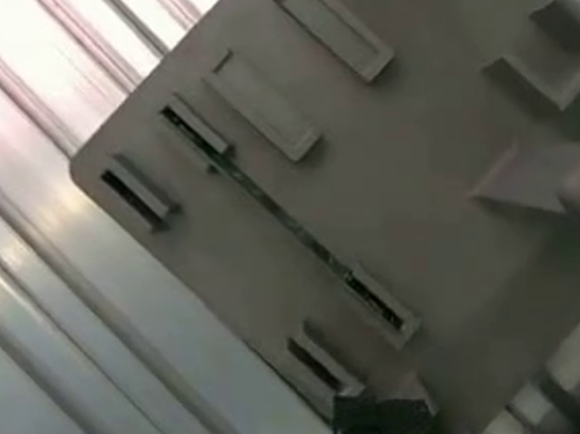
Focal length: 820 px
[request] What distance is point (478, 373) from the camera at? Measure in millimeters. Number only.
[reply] 367
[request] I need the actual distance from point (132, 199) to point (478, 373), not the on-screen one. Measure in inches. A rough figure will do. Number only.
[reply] 7
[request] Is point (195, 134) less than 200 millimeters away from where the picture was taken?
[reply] nope
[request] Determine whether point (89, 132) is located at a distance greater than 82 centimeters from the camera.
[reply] nope
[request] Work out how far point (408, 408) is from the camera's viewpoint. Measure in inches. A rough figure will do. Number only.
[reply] 6
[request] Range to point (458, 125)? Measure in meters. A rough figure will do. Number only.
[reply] 0.36
